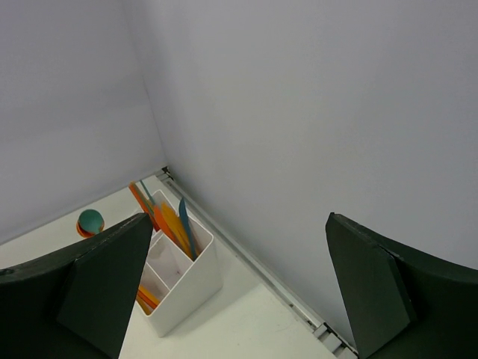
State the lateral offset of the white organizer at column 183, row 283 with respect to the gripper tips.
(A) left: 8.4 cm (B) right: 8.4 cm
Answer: A
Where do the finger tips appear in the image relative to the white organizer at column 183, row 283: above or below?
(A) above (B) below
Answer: A
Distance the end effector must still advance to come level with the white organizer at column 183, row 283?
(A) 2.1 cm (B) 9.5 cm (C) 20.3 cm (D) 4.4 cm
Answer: B
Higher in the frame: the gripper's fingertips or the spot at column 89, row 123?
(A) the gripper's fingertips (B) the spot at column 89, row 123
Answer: B
